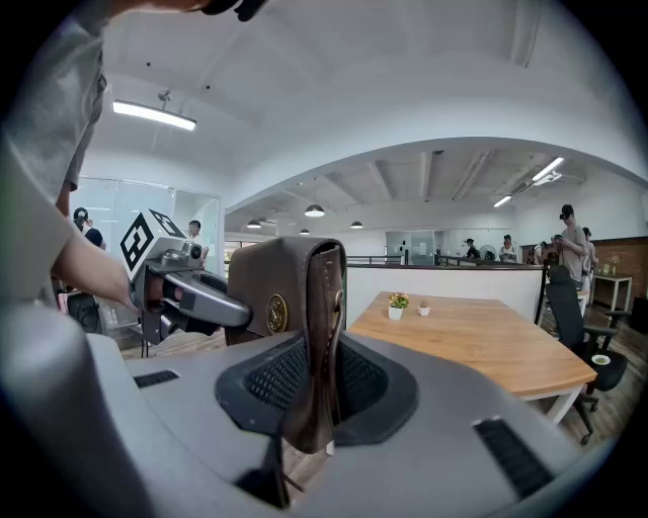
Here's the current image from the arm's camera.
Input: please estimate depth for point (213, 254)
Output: roughly 2.86m
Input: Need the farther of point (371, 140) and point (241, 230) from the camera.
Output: point (241, 230)
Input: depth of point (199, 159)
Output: roughly 2.34m
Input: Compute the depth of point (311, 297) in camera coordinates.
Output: roughly 0.11m
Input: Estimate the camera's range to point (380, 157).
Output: roughly 1.47m
